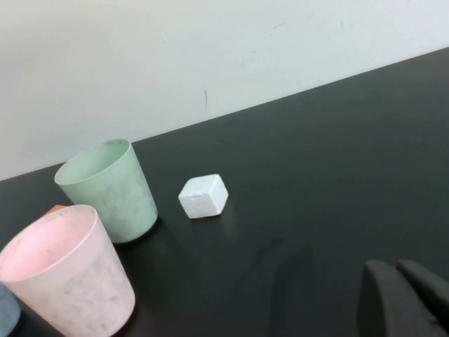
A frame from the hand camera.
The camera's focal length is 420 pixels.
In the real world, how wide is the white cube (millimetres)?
46mm
